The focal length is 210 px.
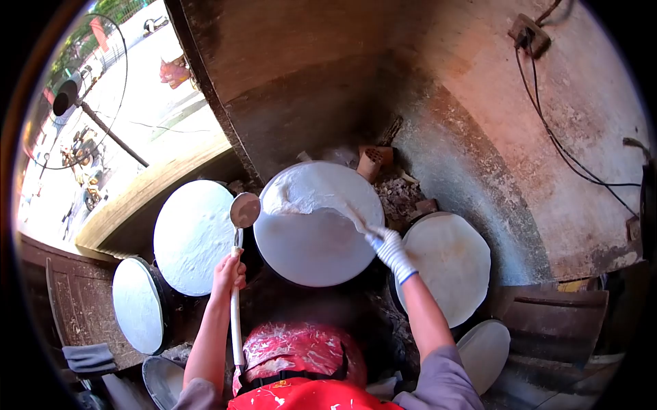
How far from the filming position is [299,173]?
24.24 inches

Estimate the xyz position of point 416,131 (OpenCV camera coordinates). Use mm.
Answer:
(347, -349, 821)

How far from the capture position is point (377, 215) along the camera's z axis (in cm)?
59.8

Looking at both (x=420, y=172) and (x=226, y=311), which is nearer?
(x=226, y=311)

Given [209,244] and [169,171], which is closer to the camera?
[209,244]

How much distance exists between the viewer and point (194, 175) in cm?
103.7

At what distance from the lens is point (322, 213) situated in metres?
0.575

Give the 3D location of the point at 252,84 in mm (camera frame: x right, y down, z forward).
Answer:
(-260, -392, 519)

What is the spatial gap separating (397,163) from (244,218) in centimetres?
82.0

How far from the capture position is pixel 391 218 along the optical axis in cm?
90.2

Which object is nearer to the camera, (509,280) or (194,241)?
(194,241)

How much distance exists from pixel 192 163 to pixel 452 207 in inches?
52.67

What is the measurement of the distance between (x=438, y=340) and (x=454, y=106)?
69.0 centimetres

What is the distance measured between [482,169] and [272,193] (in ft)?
2.311

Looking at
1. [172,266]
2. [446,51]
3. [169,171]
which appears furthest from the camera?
[169,171]

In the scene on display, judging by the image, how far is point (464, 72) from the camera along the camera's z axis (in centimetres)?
45.1

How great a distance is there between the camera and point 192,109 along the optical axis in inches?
88.72

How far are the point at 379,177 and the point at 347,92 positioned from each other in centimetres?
46.0

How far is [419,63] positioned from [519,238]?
72.9 centimetres

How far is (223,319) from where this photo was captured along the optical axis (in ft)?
1.113

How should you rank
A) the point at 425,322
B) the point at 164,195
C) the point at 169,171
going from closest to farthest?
the point at 425,322 → the point at 169,171 → the point at 164,195

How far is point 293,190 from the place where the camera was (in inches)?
23.58

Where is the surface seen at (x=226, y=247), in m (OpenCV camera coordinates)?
(-0.324, 0.106, 0.549)
